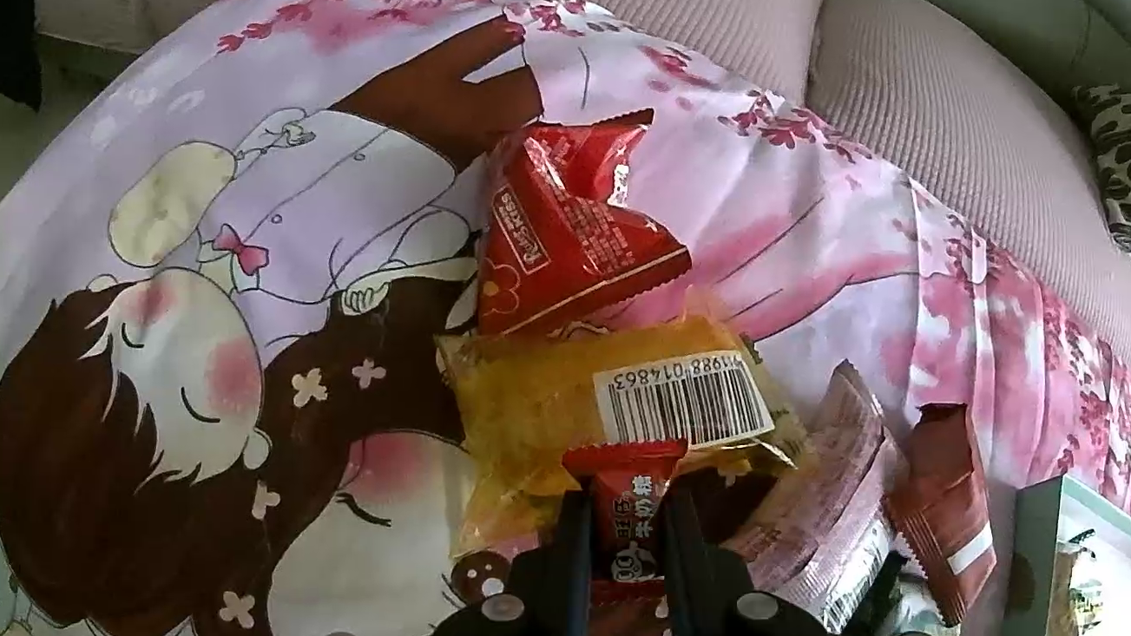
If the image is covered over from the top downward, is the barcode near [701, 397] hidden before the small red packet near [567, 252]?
no
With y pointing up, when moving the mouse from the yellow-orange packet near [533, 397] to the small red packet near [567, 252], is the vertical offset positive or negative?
positive
